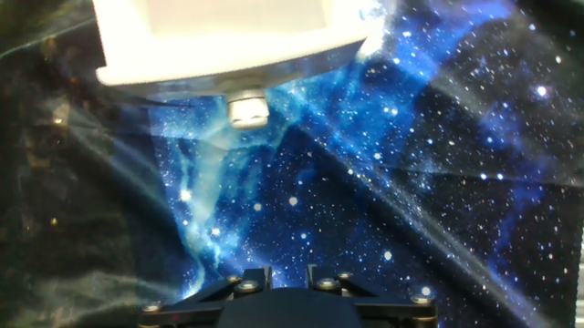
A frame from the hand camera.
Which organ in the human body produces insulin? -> The pancreas
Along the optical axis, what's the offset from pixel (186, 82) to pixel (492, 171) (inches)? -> It's 7.3 in farther away.
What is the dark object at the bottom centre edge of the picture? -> A gripper
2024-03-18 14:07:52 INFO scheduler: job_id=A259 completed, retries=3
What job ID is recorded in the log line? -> The recorded job ID is A259.
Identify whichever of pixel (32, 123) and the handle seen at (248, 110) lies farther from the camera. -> Pixel (32, 123), it's more distant.
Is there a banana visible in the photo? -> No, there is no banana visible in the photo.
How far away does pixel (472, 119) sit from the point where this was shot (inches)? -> Somewhere near 17.3 in.
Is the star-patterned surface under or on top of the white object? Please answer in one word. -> Under
